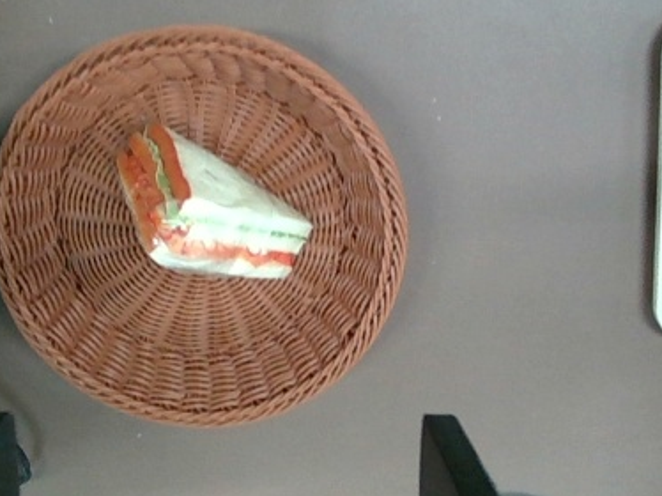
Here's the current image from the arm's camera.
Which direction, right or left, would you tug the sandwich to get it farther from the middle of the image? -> left
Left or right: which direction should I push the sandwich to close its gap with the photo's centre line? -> right
